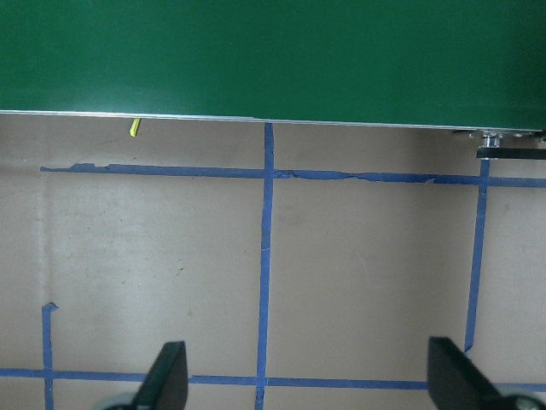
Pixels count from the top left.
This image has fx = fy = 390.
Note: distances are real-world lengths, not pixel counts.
The vector from the spot at pixel (145, 302) to the spot at pixel (219, 86) has a length of 258 mm.
For the spot at pixel (379, 124) versus the spot at pixel (145, 302), the deeper object is the spot at pixel (145, 302).
The range from the camera to the spot at pixel (112, 169) is 435 mm.
The estimated depth of the spot at pixel (464, 84) from the camera is 354 mm.
